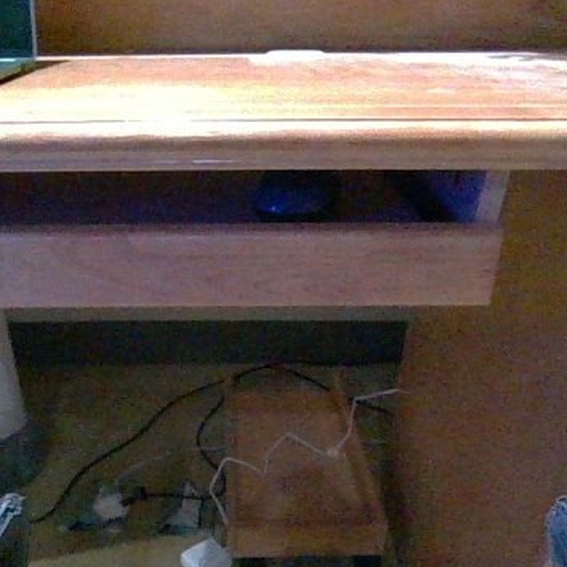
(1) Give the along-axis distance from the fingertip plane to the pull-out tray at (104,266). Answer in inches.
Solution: 11.1in.
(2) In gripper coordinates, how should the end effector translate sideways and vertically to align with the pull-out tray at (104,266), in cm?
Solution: 8.3cm left / 6.2cm down.
